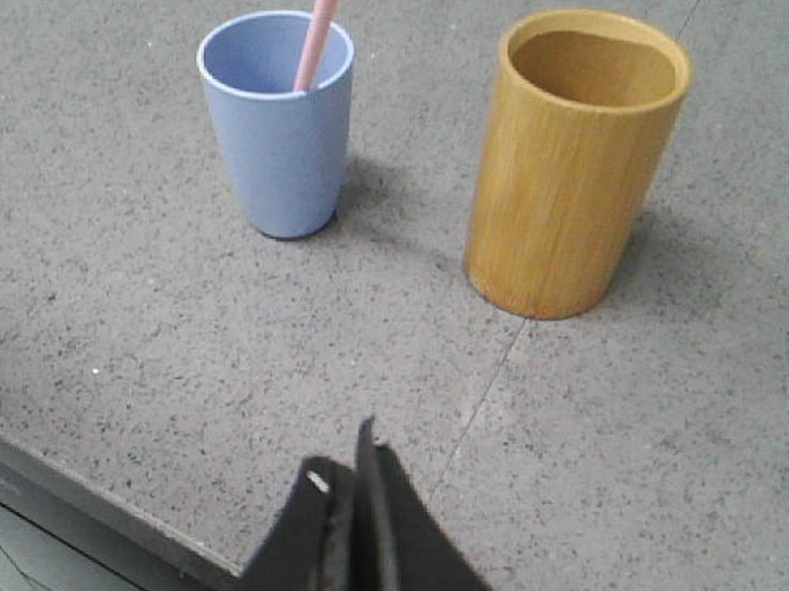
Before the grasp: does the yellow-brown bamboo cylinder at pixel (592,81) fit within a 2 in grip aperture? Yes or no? No
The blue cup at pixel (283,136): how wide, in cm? 6.9 cm
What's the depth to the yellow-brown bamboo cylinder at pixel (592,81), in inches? 14.9 in
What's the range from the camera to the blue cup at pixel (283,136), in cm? 38.0 cm
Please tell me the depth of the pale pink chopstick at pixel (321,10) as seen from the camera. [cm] 31.2 cm
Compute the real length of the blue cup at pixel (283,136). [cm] 12.0 cm
